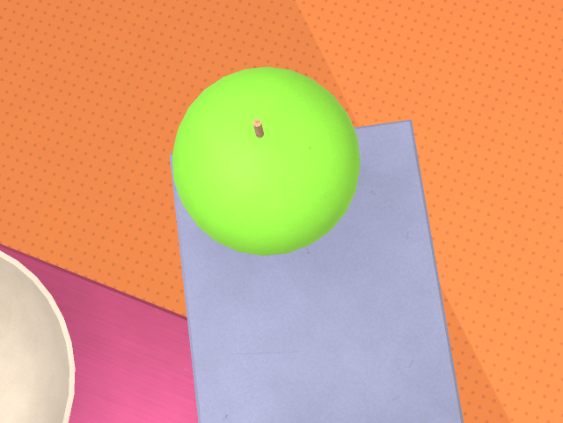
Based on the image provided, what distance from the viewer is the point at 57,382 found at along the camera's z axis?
0.588m

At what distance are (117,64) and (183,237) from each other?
1.290 meters

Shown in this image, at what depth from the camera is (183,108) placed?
159.6cm

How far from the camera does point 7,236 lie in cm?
156.1

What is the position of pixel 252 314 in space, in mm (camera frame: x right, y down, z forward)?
(-10, 35, 362)

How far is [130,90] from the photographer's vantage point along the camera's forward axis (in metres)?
1.608

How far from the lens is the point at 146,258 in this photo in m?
1.540

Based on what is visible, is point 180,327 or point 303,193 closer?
point 303,193

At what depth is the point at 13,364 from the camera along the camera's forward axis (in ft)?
2.011

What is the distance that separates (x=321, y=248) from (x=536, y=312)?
118.2 centimetres

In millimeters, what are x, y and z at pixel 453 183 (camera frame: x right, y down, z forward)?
(251, -40, 1543)

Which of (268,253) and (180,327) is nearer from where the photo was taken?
(268,253)

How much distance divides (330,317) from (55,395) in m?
0.276

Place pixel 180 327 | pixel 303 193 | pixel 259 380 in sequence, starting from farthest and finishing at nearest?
1. pixel 180 327
2. pixel 259 380
3. pixel 303 193

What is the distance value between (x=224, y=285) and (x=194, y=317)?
0.049 feet

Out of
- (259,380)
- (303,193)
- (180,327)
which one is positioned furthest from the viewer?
(180,327)

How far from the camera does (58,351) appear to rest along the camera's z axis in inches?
23.13

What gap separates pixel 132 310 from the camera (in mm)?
622

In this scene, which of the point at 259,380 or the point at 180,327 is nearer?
the point at 259,380

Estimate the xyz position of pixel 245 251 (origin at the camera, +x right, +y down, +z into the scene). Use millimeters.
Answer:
(-11, 13, 340)

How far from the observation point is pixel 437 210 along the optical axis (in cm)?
153.4

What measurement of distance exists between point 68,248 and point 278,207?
127.2 centimetres

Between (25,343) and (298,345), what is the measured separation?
29.8 cm
